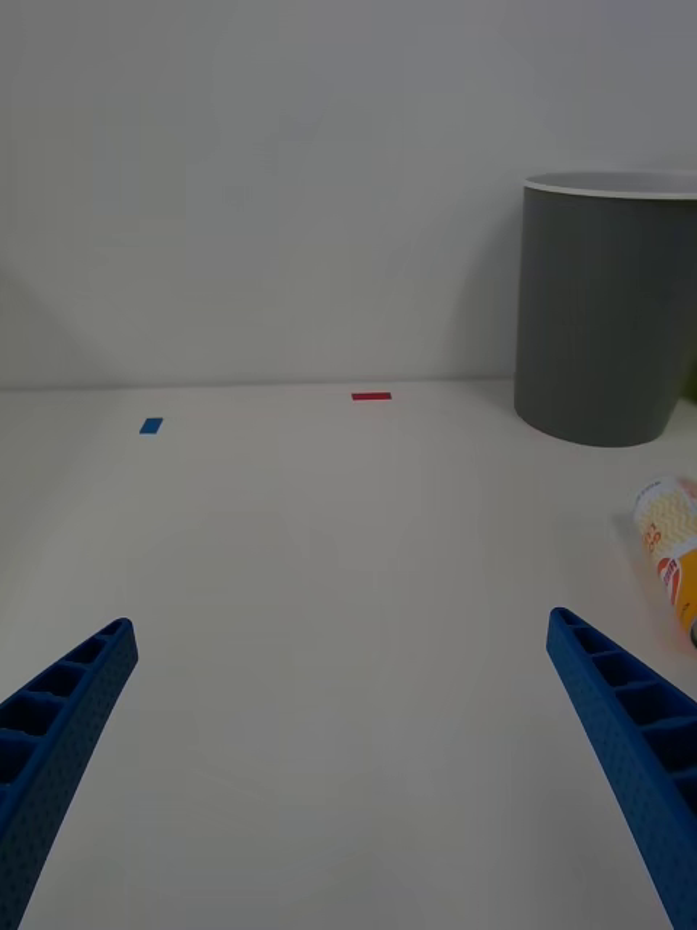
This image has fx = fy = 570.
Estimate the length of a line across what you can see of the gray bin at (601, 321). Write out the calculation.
True size ≈ 28.2 cm
Edge pixels: (605, 173), (605, 446)
Size in pixels = 446 - 173 = 273 px
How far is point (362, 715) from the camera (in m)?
0.311
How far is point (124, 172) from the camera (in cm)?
56.6
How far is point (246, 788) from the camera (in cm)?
27.7
